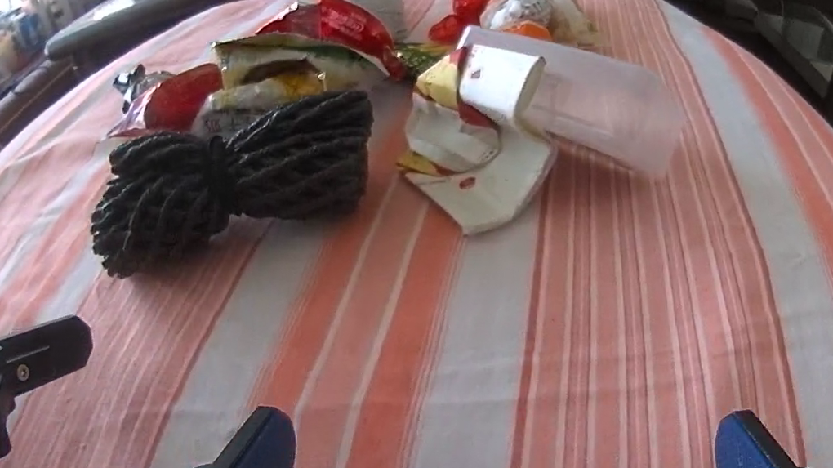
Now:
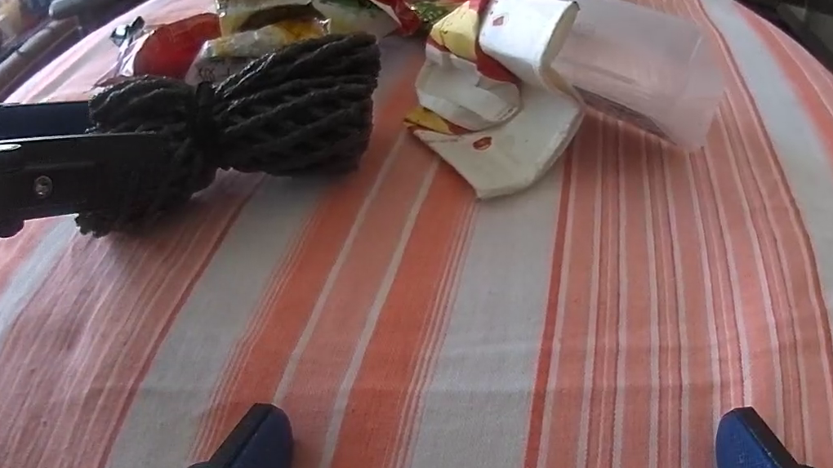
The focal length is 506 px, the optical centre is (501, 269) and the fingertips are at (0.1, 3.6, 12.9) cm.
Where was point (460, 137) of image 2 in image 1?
[447, 178]
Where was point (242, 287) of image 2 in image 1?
[261, 320]
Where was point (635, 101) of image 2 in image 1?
[600, 143]
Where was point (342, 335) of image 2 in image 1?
[352, 359]
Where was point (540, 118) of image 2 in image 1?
[517, 158]
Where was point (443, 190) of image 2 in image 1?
[434, 228]
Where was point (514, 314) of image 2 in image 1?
[499, 333]
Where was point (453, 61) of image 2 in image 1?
[438, 109]
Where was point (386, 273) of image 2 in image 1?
[388, 304]
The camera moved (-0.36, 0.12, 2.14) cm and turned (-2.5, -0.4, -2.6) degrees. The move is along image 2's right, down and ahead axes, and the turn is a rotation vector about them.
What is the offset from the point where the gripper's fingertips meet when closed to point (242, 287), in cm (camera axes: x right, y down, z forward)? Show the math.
Same point in image 1: (261, 320)
Lens distortion: too large to triangulate
Estimated depth ~ 13.6 cm
Right of the camera ~ -7.7 cm
Down from the camera ~ 0.6 cm
From the fingertips = (right, down, depth) - fingertips = (-7.7, 0.6, 13.6) - (0.1, 3.6, 12.9) = (-7.8, -3.0, 0.7) cm
Between the fingers? no
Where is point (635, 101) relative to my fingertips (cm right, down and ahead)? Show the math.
Same point in image 1: (600, 143)
Lens distortion: too large to triangulate
Estimated depth ~ 14.1 cm
Right of the camera ~ 4.0 cm
Down from the camera ~ -5.0 cm
From the fingertips = (right, down, depth) - fingertips = (4.0, -5.0, 14.1) - (0.1, 3.6, 12.9) = (3.9, -8.6, 1.2) cm
Between the fingers? no
